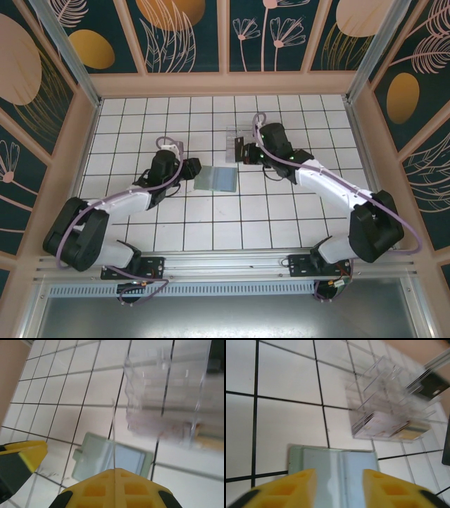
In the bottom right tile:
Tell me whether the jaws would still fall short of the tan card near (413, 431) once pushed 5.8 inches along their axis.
yep

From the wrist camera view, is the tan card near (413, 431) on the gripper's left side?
nope

